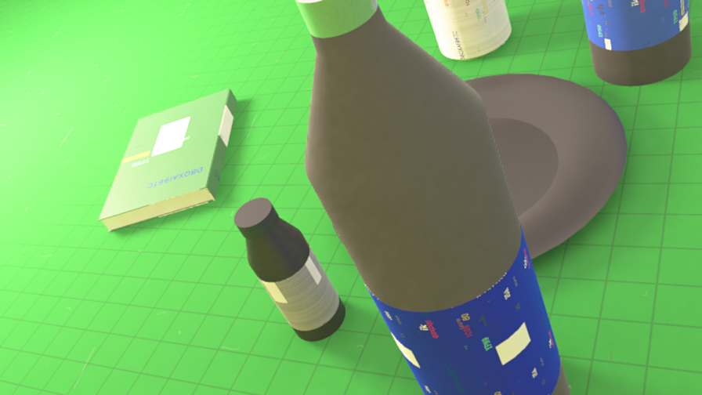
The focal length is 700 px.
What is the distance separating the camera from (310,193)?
0.708 meters

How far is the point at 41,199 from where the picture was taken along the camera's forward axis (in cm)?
91.1

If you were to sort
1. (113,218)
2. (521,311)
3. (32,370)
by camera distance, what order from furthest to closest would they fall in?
(113,218) → (32,370) → (521,311)

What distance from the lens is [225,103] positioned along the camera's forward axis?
2.871 feet

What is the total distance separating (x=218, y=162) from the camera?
80.0cm

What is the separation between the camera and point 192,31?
1145mm

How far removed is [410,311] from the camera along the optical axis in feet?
1.131

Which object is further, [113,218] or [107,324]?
[113,218]

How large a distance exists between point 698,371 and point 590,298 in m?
0.088

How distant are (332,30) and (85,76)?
1.012 metres

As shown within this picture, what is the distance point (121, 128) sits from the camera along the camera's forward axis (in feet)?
3.204

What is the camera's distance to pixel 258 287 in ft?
2.081

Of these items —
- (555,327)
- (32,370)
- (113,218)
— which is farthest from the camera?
(113,218)

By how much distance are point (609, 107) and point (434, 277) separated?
1.205 ft

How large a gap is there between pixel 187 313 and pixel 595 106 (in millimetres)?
416

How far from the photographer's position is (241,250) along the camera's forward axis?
2.239ft

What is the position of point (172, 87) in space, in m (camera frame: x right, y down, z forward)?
(-0.259, -0.160, 1.015)

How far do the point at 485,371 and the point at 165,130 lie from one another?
618mm

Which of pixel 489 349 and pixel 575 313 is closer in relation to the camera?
pixel 489 349

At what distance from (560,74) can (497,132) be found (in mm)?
102

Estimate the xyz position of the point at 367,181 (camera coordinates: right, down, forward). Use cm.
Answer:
(0.7, -0.7, 29.2)

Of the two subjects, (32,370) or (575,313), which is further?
(32,370)

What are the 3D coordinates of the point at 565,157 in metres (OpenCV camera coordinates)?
(0.185, -0.035, 0.604)
